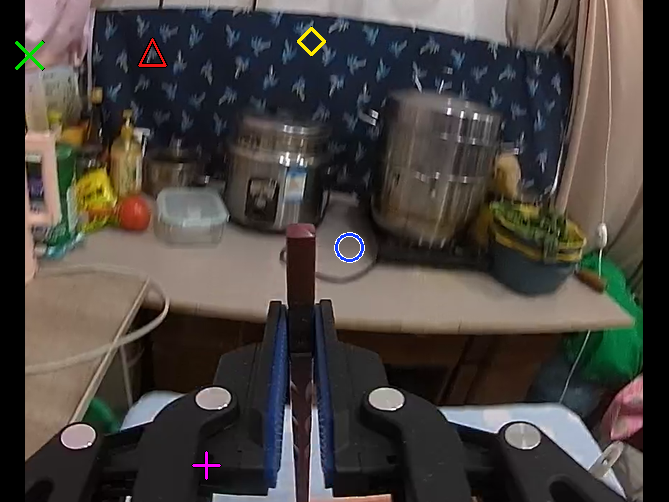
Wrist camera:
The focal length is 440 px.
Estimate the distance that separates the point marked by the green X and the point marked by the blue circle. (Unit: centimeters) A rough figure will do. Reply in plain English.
Straight line: 91 centimeters.
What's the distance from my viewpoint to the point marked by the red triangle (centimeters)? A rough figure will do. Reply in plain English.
Around 106 centimeters.
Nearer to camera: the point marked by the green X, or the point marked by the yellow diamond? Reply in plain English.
The point marked by the green X is nearer the lens.
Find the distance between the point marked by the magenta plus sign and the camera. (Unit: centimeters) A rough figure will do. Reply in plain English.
It's 7 centimeters away.
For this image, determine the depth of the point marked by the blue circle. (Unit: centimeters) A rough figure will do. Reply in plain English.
About 103 centimeters.
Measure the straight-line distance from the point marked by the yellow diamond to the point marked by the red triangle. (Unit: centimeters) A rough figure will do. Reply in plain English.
That's roughly 45 centimeters.
